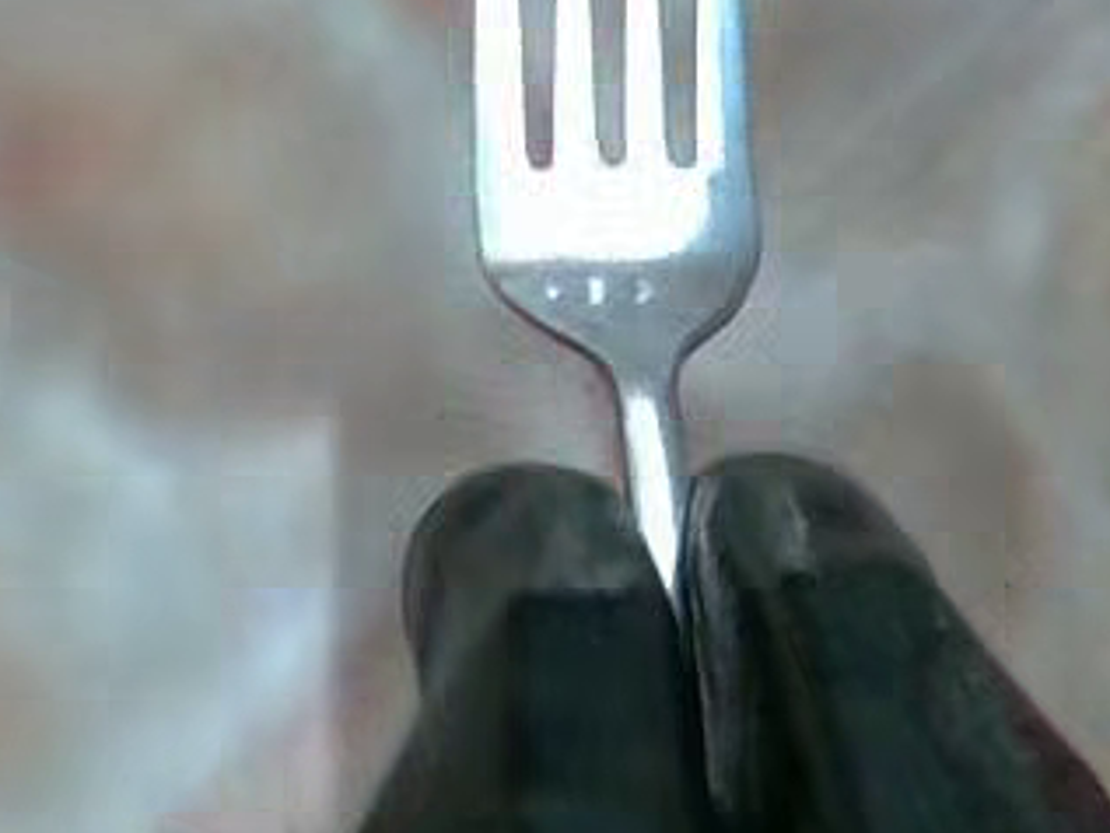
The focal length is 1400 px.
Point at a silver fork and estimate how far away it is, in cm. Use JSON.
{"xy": [628, 253], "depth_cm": 12.3}
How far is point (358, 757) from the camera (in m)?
0.194
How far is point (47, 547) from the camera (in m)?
0.206
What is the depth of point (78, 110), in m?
0.265
